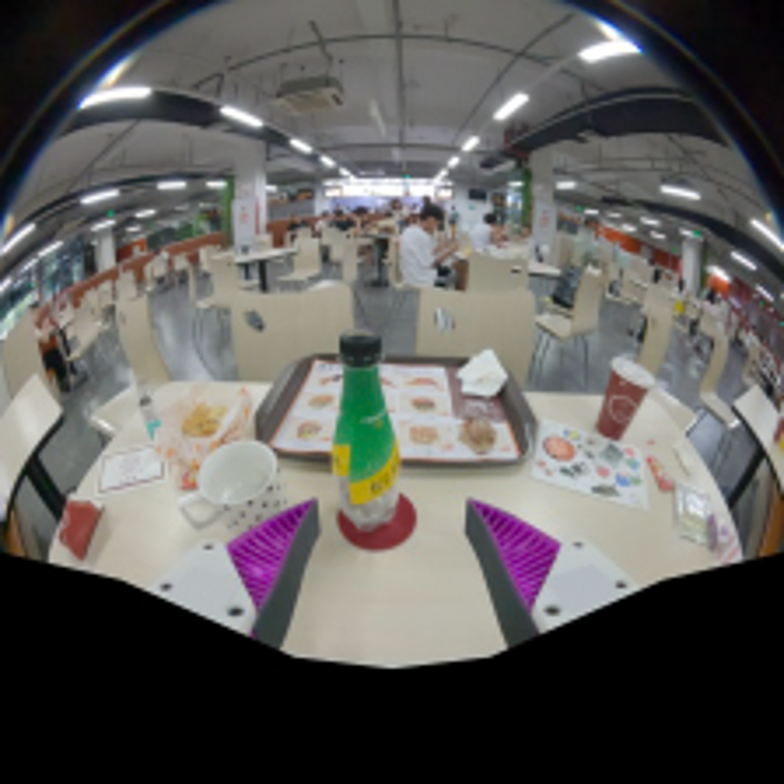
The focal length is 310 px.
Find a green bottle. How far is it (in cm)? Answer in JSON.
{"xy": [369, 449], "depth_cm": 23.1}
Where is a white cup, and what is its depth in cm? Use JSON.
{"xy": [246, 474], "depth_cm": 31.6}
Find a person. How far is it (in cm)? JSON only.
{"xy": [418, 253], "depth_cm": 216.2}
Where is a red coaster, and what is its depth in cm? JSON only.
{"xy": [376, 526], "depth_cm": 30.4}
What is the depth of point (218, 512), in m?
0.245
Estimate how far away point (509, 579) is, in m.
0.078
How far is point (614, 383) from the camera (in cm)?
40.3
